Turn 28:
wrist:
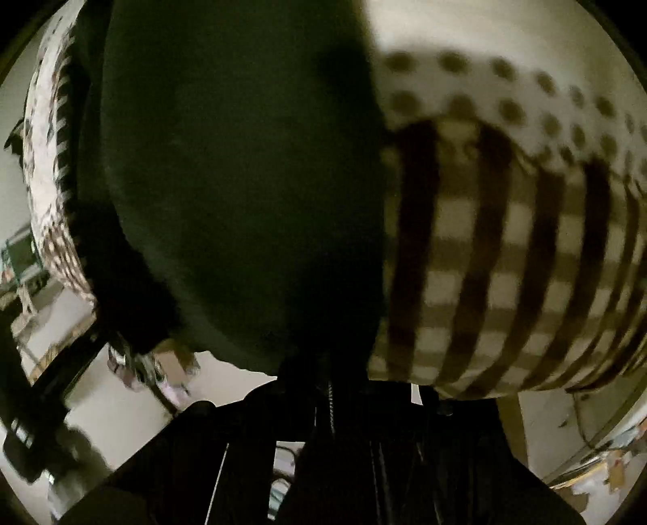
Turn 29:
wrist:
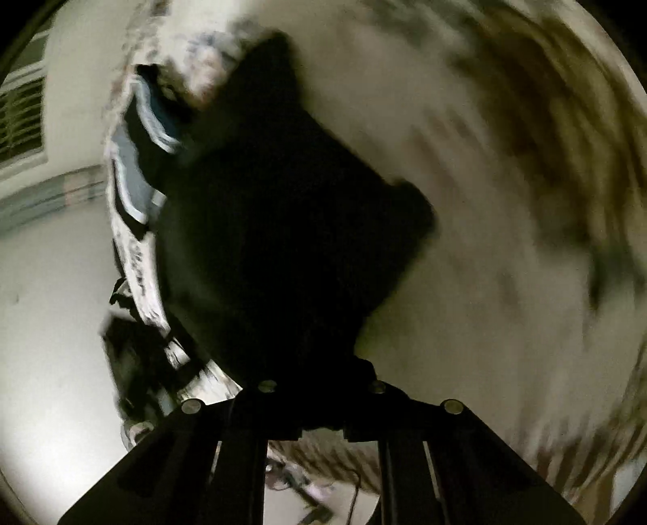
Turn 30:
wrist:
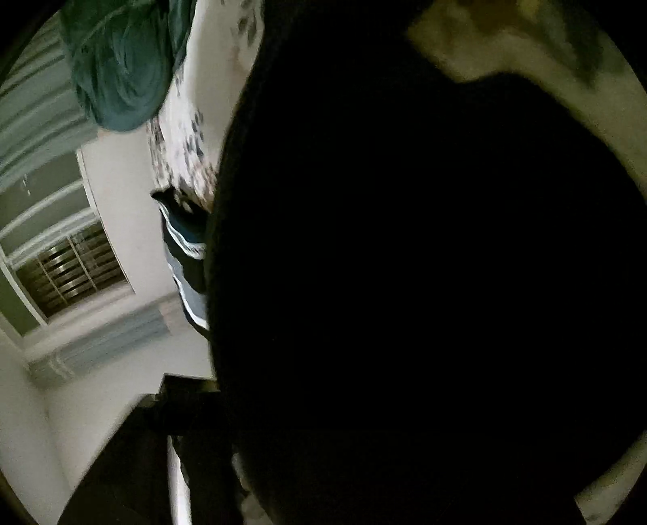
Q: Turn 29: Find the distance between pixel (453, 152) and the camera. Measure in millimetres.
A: 108 mm.
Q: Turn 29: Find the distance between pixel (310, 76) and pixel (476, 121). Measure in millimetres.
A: 122 mm.
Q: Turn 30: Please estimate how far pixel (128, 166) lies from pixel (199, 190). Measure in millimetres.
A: 1277 mm.
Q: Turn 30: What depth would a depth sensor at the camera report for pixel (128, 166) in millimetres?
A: 1025 mm.
